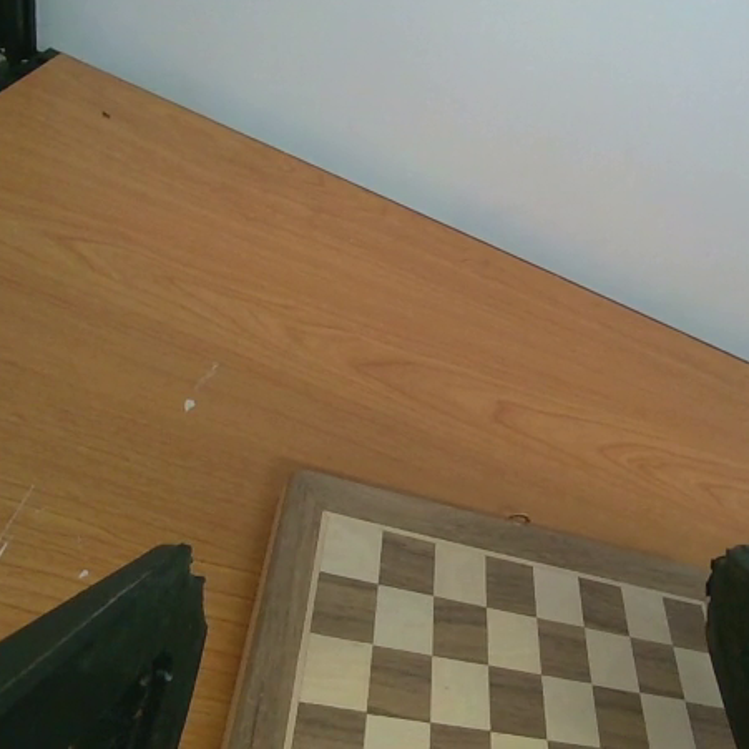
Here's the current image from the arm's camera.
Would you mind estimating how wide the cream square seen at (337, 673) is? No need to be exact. It's about 0.03 metres across.
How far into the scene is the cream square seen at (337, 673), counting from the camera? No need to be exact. About 0.29 metres.
